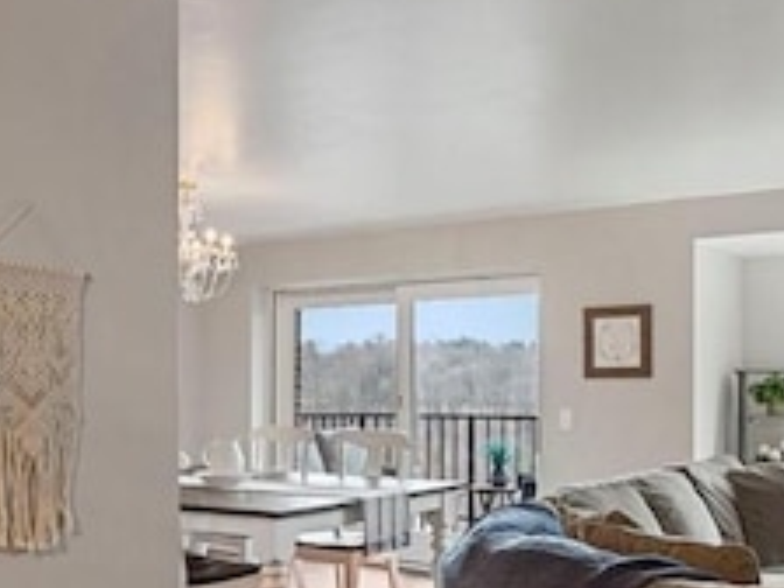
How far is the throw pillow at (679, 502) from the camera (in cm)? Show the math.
Edges: (632, 479), (724, 541)
Actual span ≈ 45.1 cm
Apparent span = √((724 - 632)² + (541 - 479)²) = 111 px
Focal length ≈ 1060 px
Distance = focal length · actual span / apparent span = 1060 · 45.1 / 111 = 430.7 cm
